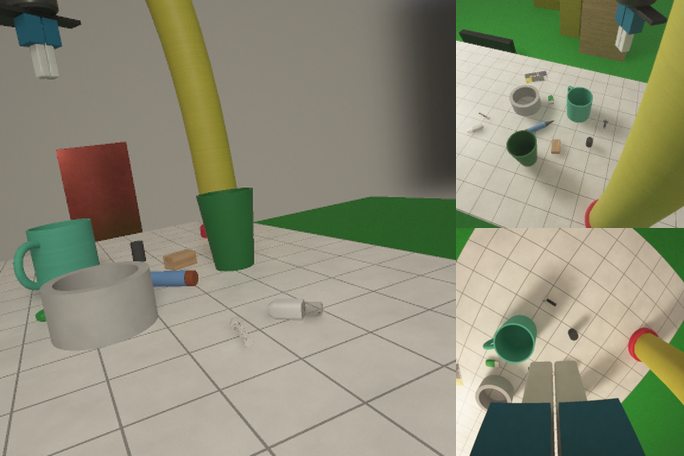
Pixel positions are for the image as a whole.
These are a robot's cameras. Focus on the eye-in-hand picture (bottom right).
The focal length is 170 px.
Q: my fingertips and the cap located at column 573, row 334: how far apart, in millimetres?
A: 260 millimetres
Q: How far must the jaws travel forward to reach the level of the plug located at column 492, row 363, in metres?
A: 0.263 metres
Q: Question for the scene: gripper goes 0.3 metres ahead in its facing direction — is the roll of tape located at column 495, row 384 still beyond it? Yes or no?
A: no
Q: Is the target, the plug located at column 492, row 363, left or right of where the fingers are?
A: left
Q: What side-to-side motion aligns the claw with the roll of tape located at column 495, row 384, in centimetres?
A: 13.3 centimetres to the left
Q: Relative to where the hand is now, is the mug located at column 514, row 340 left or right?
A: left
